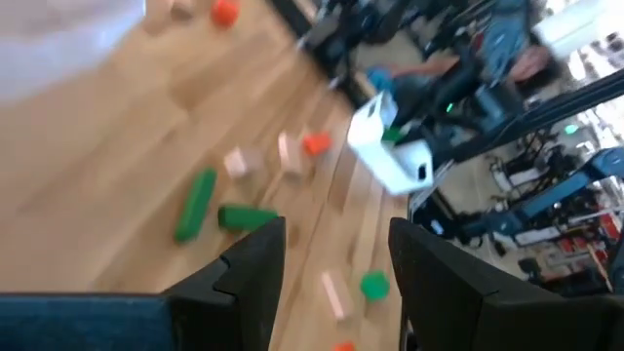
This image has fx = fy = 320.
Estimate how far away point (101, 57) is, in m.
0.316
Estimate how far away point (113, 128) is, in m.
0.296
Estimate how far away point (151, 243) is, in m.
0.280
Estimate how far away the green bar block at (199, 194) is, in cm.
32.4
